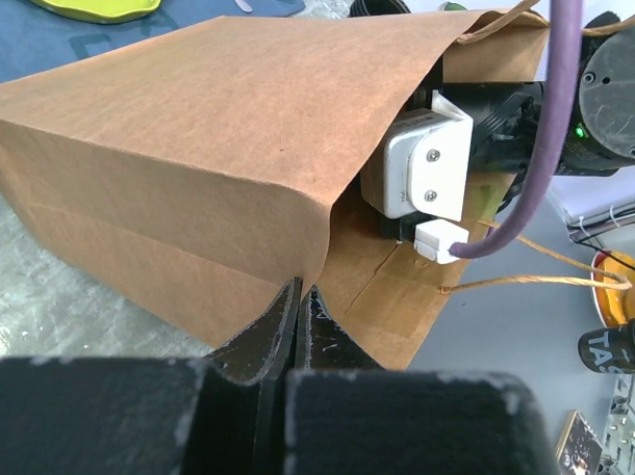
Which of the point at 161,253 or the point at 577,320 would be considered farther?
the point at 577,320

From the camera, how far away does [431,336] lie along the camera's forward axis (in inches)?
20.42

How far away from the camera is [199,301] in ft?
0.645

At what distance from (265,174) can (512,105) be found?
0.590 ft

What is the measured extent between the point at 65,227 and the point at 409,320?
0.204m

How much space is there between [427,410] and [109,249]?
0.725 feet

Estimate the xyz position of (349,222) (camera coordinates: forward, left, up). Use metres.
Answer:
(0.297, -0.023, 0.010)

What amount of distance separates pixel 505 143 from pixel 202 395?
0.251m

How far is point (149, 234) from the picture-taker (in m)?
0.180

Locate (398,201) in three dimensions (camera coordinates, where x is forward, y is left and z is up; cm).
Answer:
(19.0, -3.8, 1.7)

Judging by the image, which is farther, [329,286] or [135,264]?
[329,286]

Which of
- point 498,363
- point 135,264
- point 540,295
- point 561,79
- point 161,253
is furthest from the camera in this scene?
point 540,295

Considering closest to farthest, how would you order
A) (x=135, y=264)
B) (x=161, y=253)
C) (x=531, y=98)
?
(x=161, y=253) → (x=135, y=264) → (x=531, y=98)

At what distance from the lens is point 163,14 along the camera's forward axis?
0.478 metres

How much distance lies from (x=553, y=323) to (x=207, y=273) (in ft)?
2.182

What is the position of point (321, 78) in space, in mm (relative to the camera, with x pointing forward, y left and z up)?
(176, -2, 69)

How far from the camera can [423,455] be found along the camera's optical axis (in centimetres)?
2.9

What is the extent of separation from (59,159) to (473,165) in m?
0.228

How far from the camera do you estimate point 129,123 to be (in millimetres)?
167

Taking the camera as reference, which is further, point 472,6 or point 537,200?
point 472,6

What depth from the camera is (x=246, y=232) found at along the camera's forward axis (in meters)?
0.141

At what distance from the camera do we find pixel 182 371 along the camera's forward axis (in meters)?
0.034

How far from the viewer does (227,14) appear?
52.9 cm
